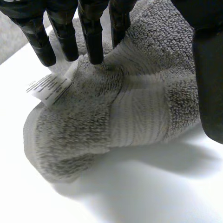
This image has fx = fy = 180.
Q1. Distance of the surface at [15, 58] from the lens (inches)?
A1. about 23.0 in

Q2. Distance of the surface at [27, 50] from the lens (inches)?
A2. about 23.3 in

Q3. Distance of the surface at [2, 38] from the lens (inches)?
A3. about 23.4 in

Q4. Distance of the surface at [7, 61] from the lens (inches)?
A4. about 23.2 in

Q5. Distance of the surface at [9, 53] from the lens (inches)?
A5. about 24.2 in

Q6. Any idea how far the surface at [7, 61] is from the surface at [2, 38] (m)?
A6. about 0.075 m

